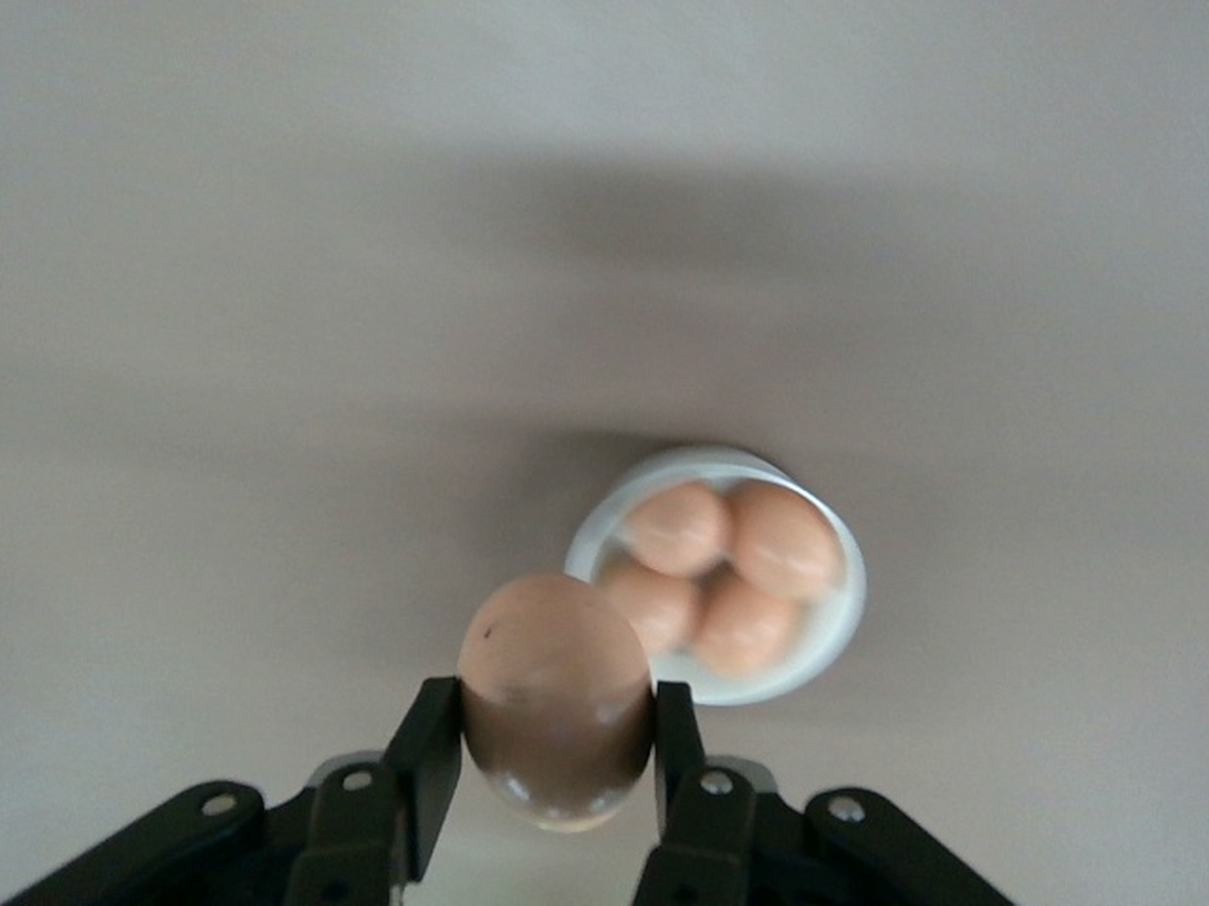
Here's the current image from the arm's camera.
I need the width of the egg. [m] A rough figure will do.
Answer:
About 0.04 m across.
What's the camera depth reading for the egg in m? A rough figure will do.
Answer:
Maybe 0.15 m.
